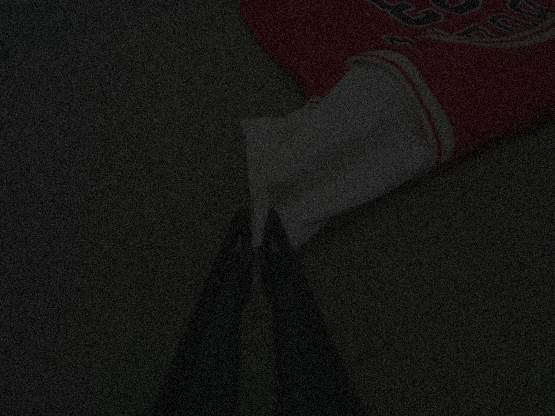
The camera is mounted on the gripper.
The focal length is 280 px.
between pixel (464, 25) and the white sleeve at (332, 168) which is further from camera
The farther one is pixel (464, 25).

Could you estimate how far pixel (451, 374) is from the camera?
That's 14 centimeters.

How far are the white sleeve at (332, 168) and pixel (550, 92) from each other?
Somewhere around 15 centimeters.

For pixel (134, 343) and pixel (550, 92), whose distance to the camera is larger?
Pixel (550, 92), I'd say.

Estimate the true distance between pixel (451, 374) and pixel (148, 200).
18 centimeters or so.

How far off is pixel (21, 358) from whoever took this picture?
12 centimeters from the camera.

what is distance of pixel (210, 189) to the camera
I'd estimate 17 centimeters.

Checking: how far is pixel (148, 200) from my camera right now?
I'd say 16 centimeters.

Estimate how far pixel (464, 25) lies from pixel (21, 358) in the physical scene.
38 centimeters or so.

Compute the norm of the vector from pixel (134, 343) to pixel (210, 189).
Approximately 9 centimeters.

